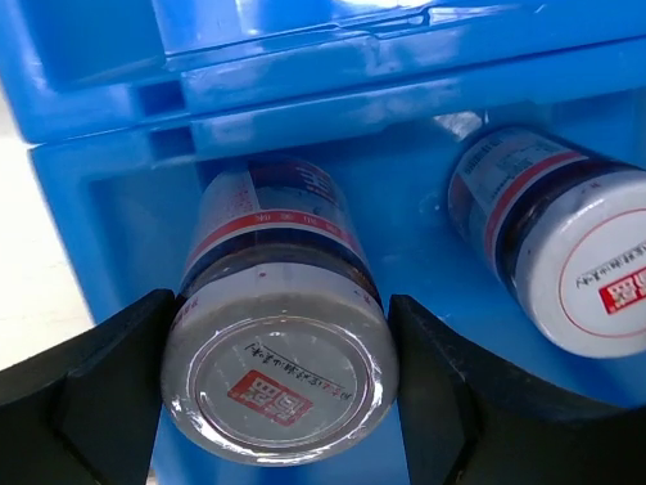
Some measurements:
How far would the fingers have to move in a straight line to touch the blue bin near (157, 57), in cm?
I'd put it at 12.0 centimeters.
